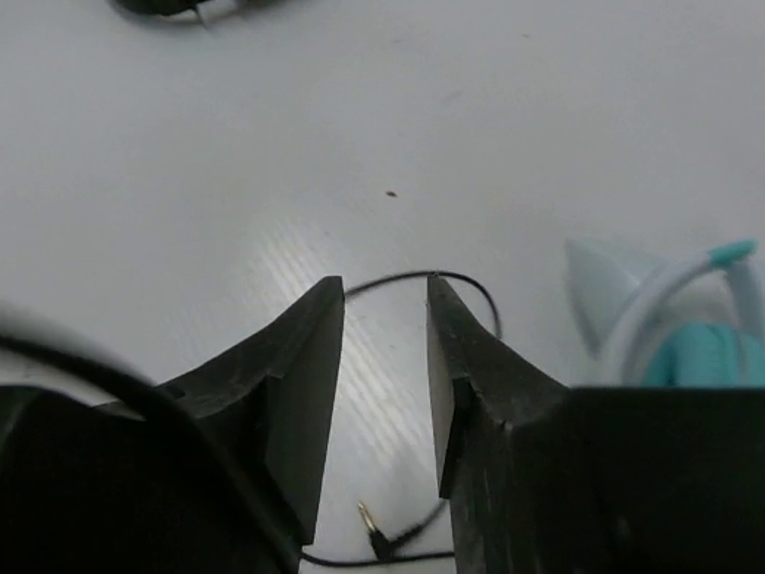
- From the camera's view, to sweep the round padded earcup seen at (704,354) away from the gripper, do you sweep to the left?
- No.
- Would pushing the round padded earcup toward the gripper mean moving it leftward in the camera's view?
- Yes.
